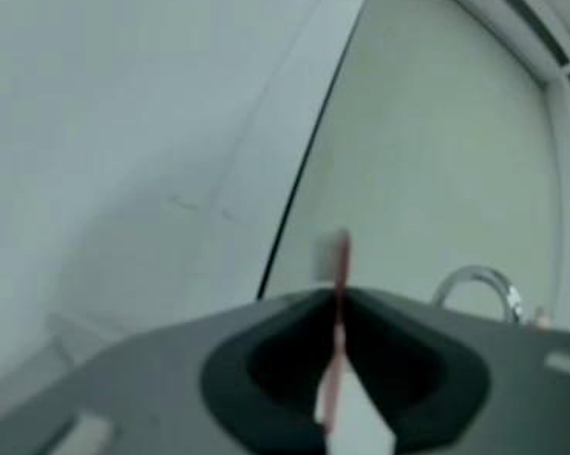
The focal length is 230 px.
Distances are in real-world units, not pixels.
point-to-point distance the point at (x=491, y=144)–the point at (x=161, y=156): 1051 millimetres
estimated depth of the point at (x=189, y=68): 299 millimetres
viewer distance to the point at (x=510, y=227): 650 millimetres
the point at (x=491, y=144) camera depth: 643 millimetres
the point at (x=161, y=156) camera range: 298 millimetres
farther from lens, the point at (x=312, y=144) or the point at (x=193, y=315): the point at (x=312, y=144)
3D dist the point at (x=510, y=227) to the point at (x=189, y=68): 1102 millimetres
